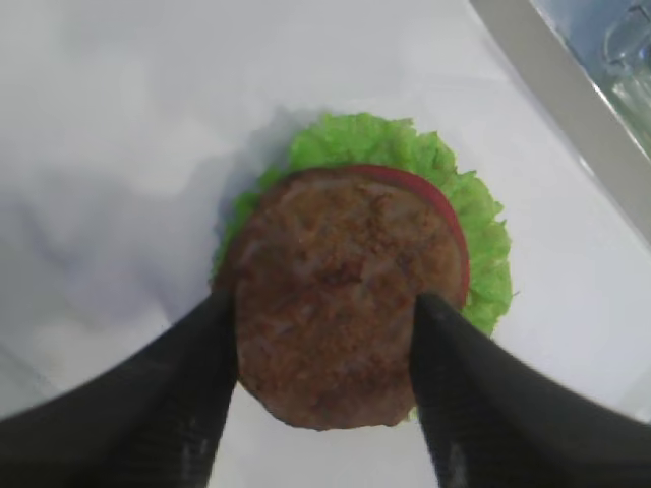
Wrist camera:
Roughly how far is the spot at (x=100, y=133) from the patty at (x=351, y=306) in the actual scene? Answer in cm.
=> Around 11.2 cm.
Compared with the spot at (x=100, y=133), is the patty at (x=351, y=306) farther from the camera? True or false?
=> False.
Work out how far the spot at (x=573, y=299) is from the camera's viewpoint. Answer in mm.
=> Around 232 mm.
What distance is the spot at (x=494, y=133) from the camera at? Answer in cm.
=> Around 21.7 cm.
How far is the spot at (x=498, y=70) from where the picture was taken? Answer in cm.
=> Around 21.5 cm.
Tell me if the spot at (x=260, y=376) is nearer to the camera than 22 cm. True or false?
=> True.
